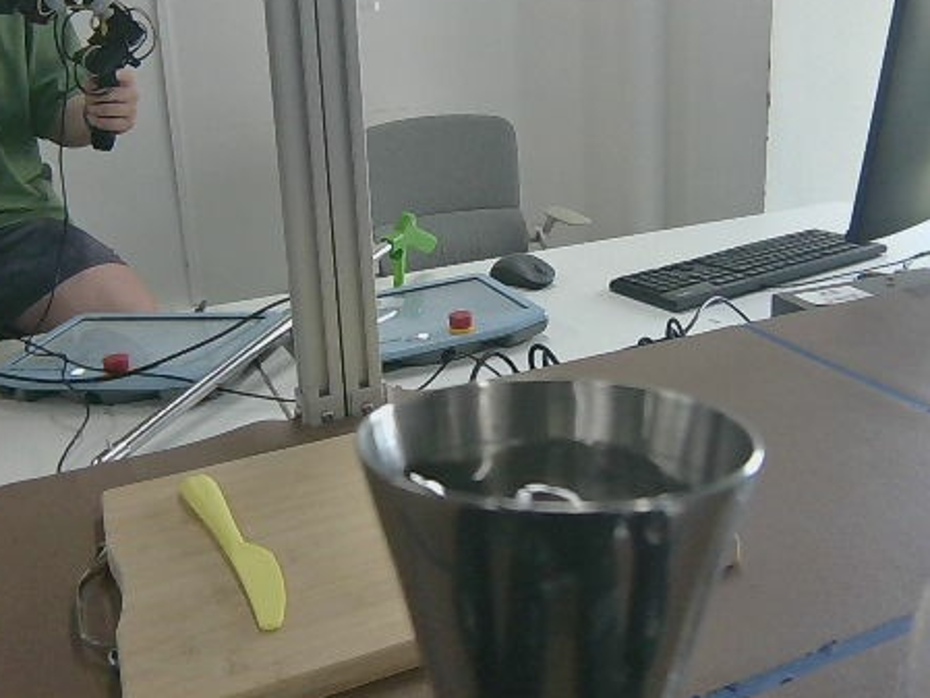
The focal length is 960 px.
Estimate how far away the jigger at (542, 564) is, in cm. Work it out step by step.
Actual span ~ 6.4 cm
Edges: (396, 564), (719, 564)
Apparent span = 719 - 396 = 323 px
Depth = focal length * actual span / apparent span = 960 * 6.4 / 323 = 19.0 cm
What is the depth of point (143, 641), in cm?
47.6
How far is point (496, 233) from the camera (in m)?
2.458
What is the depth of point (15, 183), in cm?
155.3
